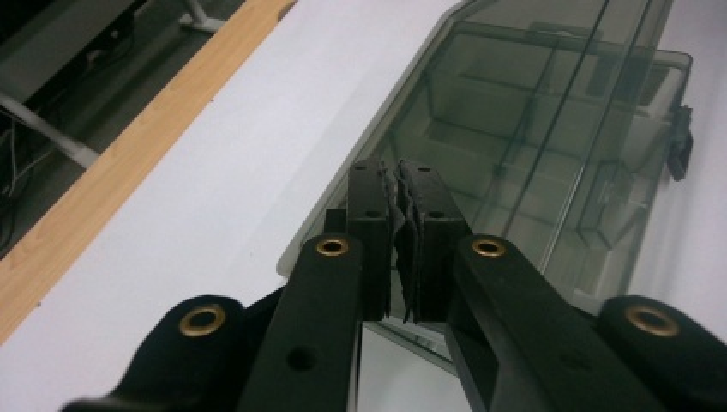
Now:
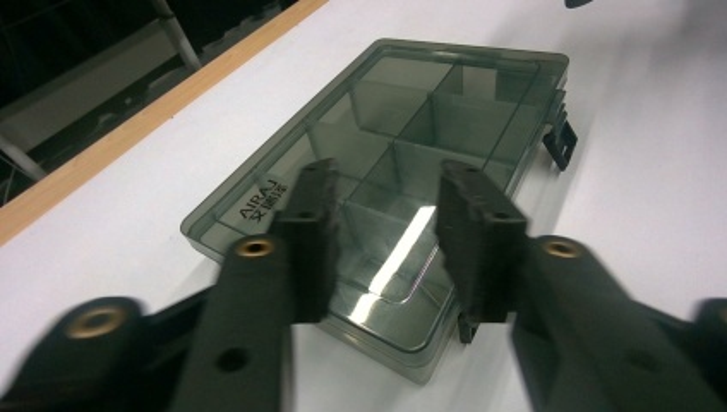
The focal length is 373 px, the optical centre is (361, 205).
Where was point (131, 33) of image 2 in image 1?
out of view
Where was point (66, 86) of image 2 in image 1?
[52, 26]
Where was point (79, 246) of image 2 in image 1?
[156, 261]
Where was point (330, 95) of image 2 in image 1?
[408, 93]
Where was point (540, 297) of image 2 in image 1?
on the gripper
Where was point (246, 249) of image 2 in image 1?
on the gripper
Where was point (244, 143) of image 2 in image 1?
[301, 134]
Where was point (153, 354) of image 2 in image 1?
on the gripper
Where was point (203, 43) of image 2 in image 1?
out of view
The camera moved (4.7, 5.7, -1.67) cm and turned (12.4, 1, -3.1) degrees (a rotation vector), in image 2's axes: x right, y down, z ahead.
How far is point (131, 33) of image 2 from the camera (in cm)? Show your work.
Same point in image 1: out of view, so can't triangulate
Depth by eye ≈ 152.3 cm
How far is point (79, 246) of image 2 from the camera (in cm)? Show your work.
Same point in image 1: (156, 261)
Lens distortion: small
With the camera's turn undone = (156, 261) rotated by (-12.4, -1, 3.1) degrees = (130, 336)
Disparity in y = 336 - 246 = 90 px
Pixels from centre = 336 - 205 = 131 px
Depth = (focal length · move down - pixels from centre · move ahead) / disparity = (373 · 5.7 - 131 · (-1.67)) / 90 = (2126.1 - (-218.77)) / 90 = 2344.87 / 90 = 26.1 cm
